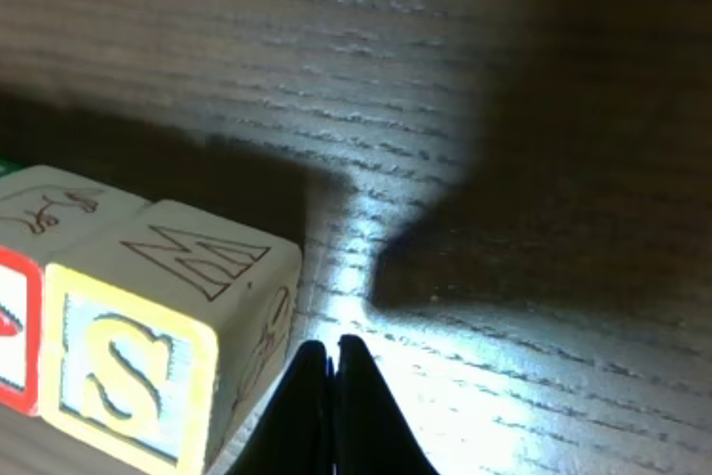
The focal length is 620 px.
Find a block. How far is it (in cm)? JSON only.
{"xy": [171, 291], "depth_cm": 8.9}
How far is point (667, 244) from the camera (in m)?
0.088
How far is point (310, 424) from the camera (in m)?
0.068
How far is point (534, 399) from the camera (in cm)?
10.1
